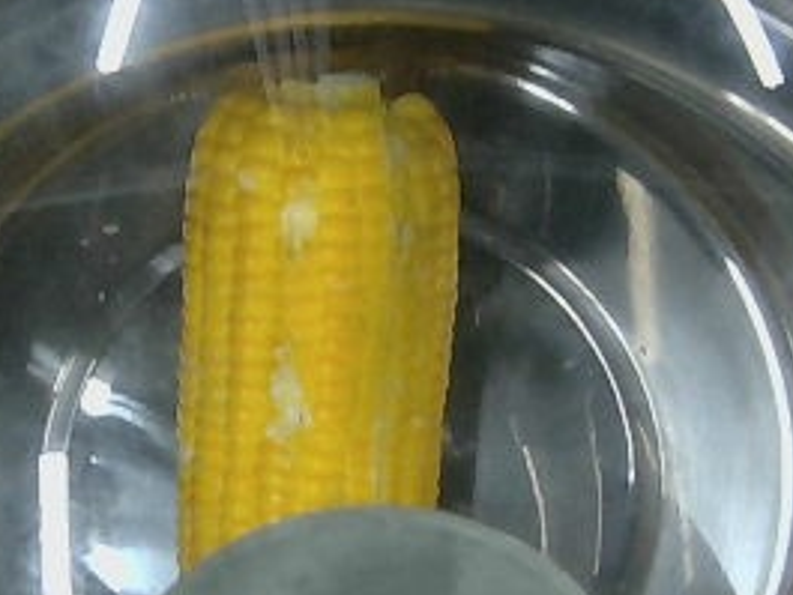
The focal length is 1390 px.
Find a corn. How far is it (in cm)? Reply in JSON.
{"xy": [321, 186], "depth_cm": 24.0}
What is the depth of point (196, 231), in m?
0.254
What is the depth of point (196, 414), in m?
0.258
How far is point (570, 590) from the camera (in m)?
0.181
